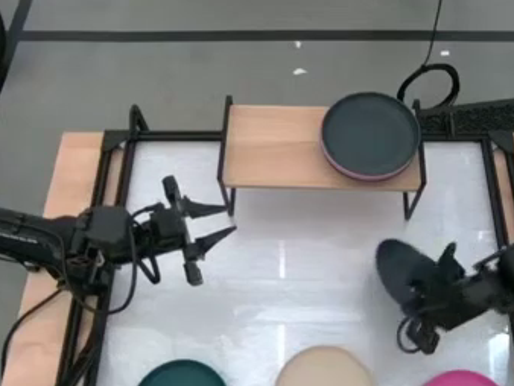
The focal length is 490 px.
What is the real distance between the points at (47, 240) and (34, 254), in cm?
14.8
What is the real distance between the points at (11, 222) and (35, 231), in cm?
3.7
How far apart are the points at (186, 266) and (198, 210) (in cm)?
9.5
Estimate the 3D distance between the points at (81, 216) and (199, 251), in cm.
18.1
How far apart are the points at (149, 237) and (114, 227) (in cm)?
8.2
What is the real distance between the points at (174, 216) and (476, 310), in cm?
45.3
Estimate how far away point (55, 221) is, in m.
0.760
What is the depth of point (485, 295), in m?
0.660
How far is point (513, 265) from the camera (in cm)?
66.5
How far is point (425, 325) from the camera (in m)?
0.749
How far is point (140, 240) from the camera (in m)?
0.761
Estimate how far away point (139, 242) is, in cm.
76.1
